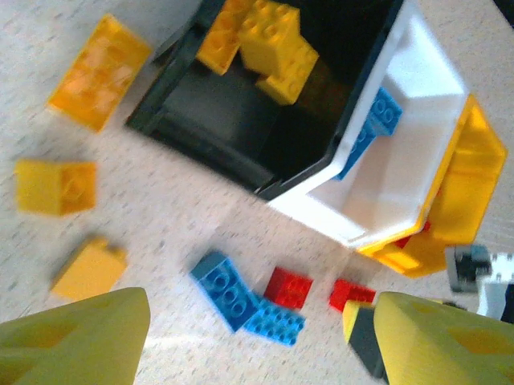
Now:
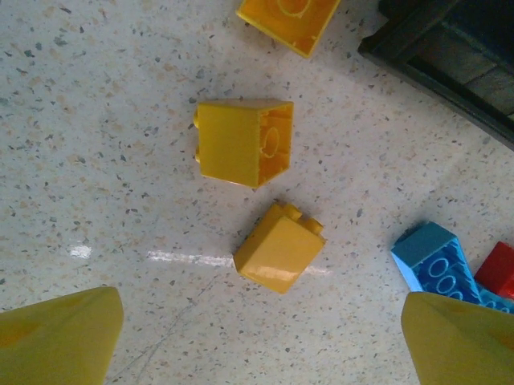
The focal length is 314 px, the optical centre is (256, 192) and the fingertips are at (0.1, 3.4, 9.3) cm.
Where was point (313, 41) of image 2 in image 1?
[103, 124]
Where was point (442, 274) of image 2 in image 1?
[224, 288]
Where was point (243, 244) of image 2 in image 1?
[59, 271]
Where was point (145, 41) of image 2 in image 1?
out of view
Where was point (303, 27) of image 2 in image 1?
[97, 114]
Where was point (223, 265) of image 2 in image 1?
[40, 291]
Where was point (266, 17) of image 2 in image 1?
[70, 107]
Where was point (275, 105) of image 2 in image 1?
[77, 163]
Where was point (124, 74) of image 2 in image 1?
out of view
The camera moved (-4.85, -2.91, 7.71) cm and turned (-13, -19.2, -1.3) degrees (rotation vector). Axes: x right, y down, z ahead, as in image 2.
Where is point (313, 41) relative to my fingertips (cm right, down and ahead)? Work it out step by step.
Match in image 1: (103, 124)
Lens distortion: small
Corrected for the turn = (103, 124) rotated by (13, 19.2, 1.3) degrees = (215, 52)
Shift in x = 215 - 313 = -98 px
Pixels from centre = 215 - 256 = -41 px
Depth = (focal length * move right - pixels from centre * move ahead) / shift = (314 * (-4.85) - (-41) * 7.71) / (-98) = (-1522.9 - (-316.11)) / (-98) = -1206.79 / (-98) = 12.3 cm
Right of the camera = (x - centre x) * depth / focal length = (313 - 256) * 12.3 / 314 = 2.2 cm
Down from the camera = (y - centre y) * depth / focal length = (41 - 192) * 12.3 / 314 = -5.9 cm
From the fingertips = (right, down, depth) - fingertips = (2.2, -5.9, 12.3) - (0.1, 3.4, 9.3) = (2.1, -9.3, 3.0) cm
Would the fingertips close on that exact spot? no
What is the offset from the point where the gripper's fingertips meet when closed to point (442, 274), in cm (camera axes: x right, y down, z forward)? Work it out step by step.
Match in image 1: (224, 288)
Lens distortion: small
Corrected for the turn = (224, 288) rotated by (13, 19.2, 1.3) degrees = (329, 215)
Shift in x = 329 - 442 = -113 px
Pixels from centre = 329 - 256 = 73 px
Depth = (focal length * move right - pixels from centre * move ahead) / shift = (314 * (-4.85) - 73 * 7.71) / (-113) = (-1522.9 - 562.83) / (-113) = -2085.73 / (-113) = 18.5 cm
Right of the camera = (x - centre x) * depth / focal length = (442 - 256) * 18.5 / 314 = 11.0 cm
Down from the camera = (y - centre y) * depth / focal length = (274 - 192) * 18.5 / 314 = 4.8 cm
From the fingertips = (right, down, depth) - fingertips = (11.0, 4.8, 18.5) - (0.1, 3.4, 9.3) = (10.9, 1.4, 9.2) cm
Would the fingertips close on that exact spot? no
